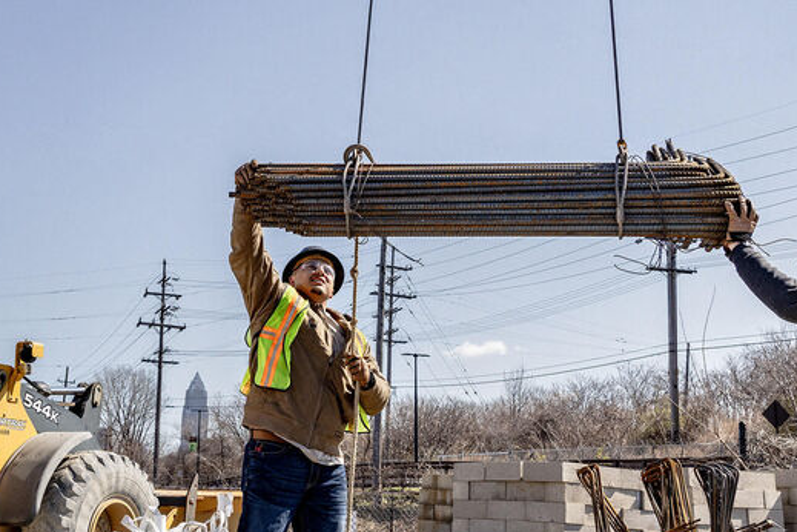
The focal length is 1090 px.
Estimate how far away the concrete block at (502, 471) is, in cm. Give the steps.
Edge pixels: (482, 470), (522, 470)
True size ~ 33.6 cm
Size in pixels = 522 - 482 = 40 px
Distance = focal length * true size / size in pixels = 1090 * 33.6 / 40 = 915.6 cm
